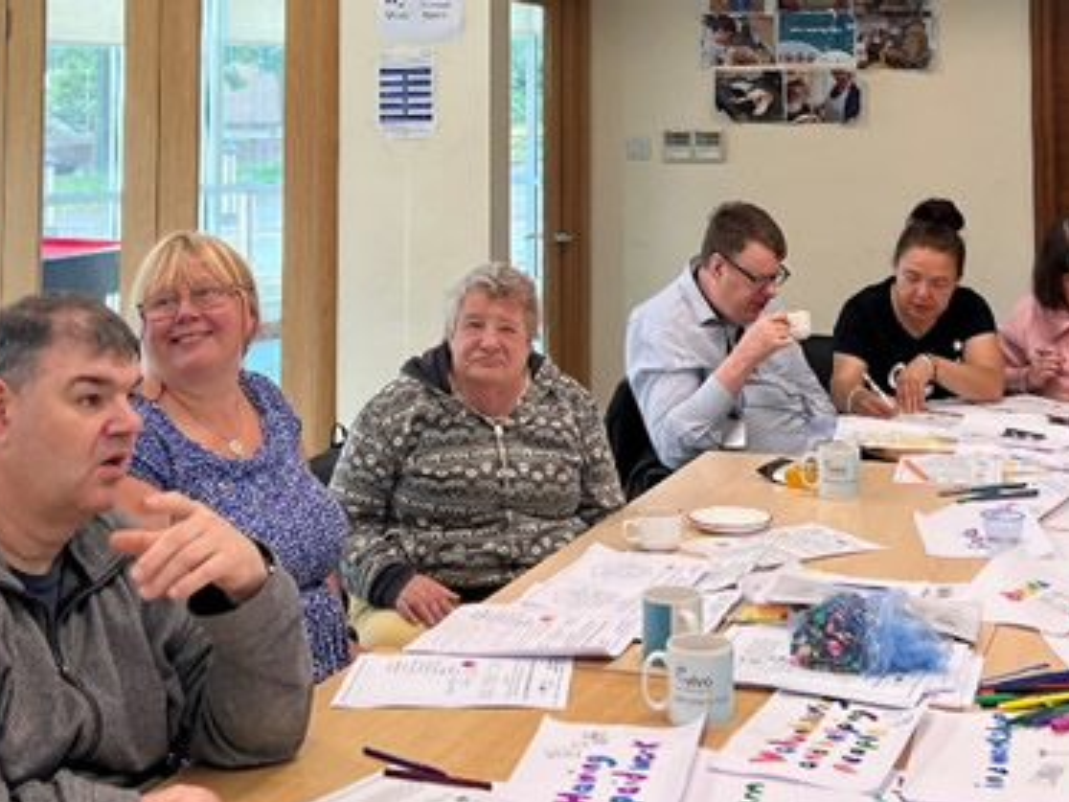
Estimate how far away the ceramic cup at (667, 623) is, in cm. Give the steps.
Edges: (660, 586), (660, 652)
True size ~ 7.8 cm
Apparent size = 652 - 586 = 66 px
Focal length ~ 1480 px
Depth = focal length * true size / apparent size = 1480 * 7.8 / 66 = 174.9 cm
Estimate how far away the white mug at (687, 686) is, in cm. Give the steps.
Edges: (639, 682), (735, 682)
True size ~ 9.8 cm
Apparent size = 735 - 639 = 96 px
Depth = focal length * true size / apparent size = 1480 * 9.8 / 96 = 151.1 cm
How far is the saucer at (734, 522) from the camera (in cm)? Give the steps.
Edges: (687, 520), (771, 520)
True size ~ 14.0 cm
Apparent size = 771 - 687 = 84 px
Depth = focal length * true size / apparent size = 1480 * 14.0 / 84 = 246.7 cm
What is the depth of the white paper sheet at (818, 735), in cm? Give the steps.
Edges: (711, 766), (924, 711)
True size ~ 21.7 cm
Apparent size = sqrt((924 - 711)**2 + (766 - 711)**2) = 220 px
Depth = focal length * true size / apparent size = 1480 * 21.7 / 220 = 146.0 cm
